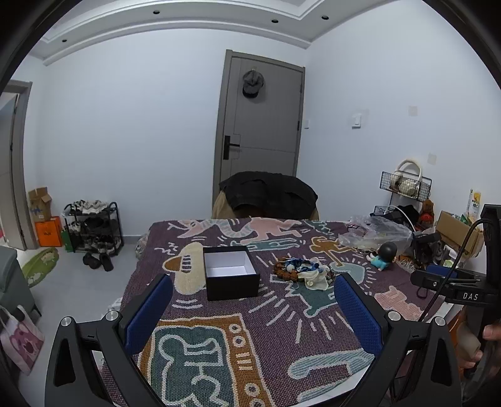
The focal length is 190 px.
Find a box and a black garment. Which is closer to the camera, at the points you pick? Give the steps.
Box: at (232, 277), depth ≈ 34.2 cm
Black garment: at (282, 197), depth ≈ 93.3 cm
Comparison: 34.2 < 93.3
Answer: box
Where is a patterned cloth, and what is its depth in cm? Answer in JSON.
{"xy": [279, 348], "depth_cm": 25.8}
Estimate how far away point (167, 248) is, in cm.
51.2
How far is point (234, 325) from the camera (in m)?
0.298
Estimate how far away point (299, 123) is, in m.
1.875
